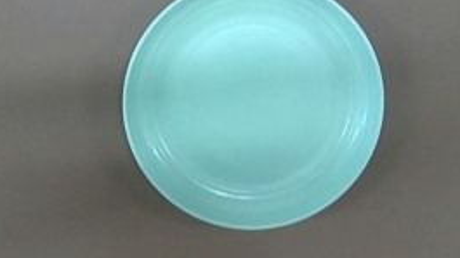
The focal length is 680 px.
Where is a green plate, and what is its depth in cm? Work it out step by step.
Position in the image: (252, 82)
Edges: (124, 103), (382, 103)
Apparent size = 382 - 124 = 258 px
Actual size: about 19.7 cm
Depth = focal length * actual size / apparent size = 680 * 19.7 / 258 = 51.9 cm
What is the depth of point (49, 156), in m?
0.543
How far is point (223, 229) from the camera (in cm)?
55.2
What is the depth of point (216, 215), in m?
0.526
